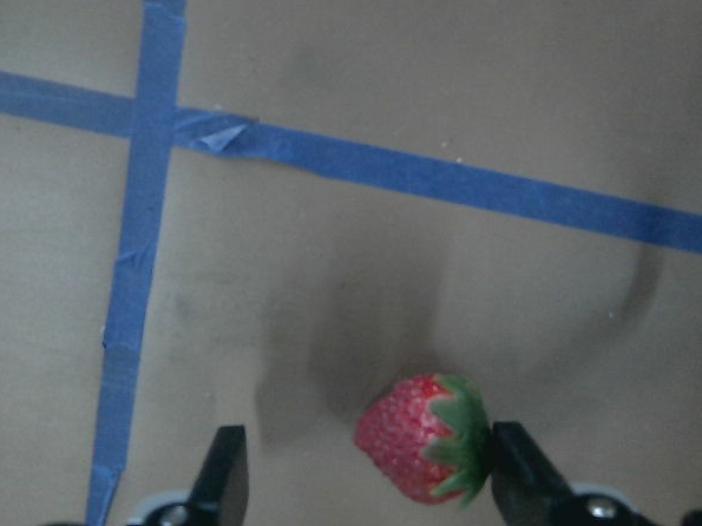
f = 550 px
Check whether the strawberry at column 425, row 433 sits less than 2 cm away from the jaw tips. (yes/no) no
